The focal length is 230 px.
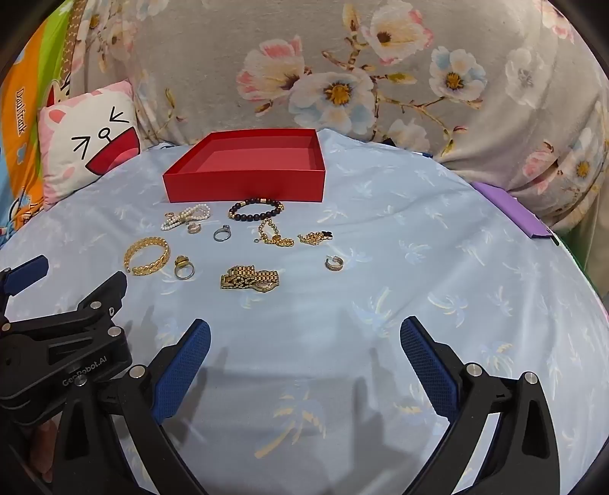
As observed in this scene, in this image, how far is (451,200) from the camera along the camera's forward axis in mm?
392

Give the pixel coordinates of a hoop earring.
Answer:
(334, 263)

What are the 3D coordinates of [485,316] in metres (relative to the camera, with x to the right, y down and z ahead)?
(0.179, 0.060, 0.179)

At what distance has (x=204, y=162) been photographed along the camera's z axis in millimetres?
437

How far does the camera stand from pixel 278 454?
98 mm

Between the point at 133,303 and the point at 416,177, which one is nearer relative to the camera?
the point at 133,303

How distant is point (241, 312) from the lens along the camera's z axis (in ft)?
0.585

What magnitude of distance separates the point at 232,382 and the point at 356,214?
260 millimetres

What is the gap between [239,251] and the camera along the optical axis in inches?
9.36

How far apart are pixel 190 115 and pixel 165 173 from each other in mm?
394

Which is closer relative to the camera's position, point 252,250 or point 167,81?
point 252,250

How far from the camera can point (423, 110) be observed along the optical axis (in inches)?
18.50

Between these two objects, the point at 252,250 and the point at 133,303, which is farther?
the point at 252,250

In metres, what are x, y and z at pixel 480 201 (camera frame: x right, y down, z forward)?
(0.405, -0.126, 0.428)

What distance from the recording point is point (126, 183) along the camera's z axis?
1.288 feet

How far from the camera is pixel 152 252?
226 mm

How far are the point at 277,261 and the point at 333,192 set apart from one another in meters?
0.183

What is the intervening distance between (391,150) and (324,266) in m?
0.432
